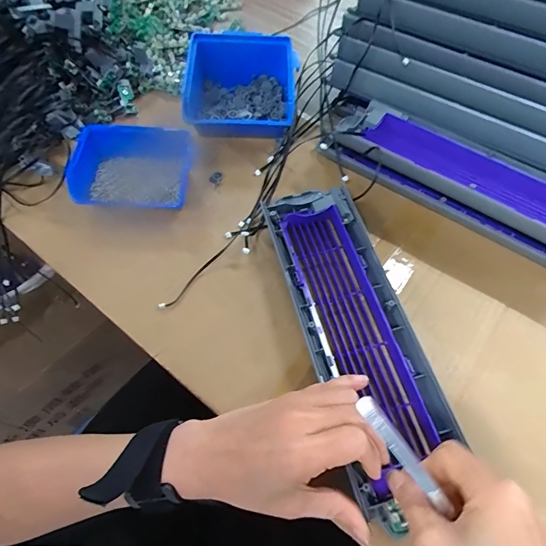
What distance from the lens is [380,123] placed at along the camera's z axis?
39.8 cm

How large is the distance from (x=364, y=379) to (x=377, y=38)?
33.4 centimetres

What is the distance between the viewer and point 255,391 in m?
0.301

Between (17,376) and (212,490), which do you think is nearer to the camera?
(212,490)

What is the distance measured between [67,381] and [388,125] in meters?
0.778

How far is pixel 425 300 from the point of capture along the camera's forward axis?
0.351 m

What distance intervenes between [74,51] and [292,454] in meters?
0.478

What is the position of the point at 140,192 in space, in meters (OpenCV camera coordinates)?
(-0.131, -0.080, 0.376)

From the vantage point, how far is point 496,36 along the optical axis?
0.377m

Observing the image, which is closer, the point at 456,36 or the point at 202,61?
the point at 456,36

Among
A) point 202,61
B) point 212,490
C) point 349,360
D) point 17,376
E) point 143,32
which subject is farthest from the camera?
point 17,376

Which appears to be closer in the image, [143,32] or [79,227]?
[79,227]

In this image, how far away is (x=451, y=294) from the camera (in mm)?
356

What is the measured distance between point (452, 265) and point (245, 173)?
0.235 metres

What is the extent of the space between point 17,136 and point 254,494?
38.5cm

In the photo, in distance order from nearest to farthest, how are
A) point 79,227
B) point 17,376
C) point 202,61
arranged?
point 79,227 < point 202,61 < point 17,376

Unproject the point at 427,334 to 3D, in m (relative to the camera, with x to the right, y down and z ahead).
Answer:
(0.136, 0.054, 0.333)

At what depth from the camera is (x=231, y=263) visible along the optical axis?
35.6 centimetres

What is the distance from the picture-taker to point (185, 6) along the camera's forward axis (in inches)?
22.96

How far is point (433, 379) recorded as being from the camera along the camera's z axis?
0.283m

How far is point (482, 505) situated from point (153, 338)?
24.8cm

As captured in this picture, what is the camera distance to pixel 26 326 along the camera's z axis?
620mm

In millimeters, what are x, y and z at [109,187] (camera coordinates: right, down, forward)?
(-162, -85, 376)
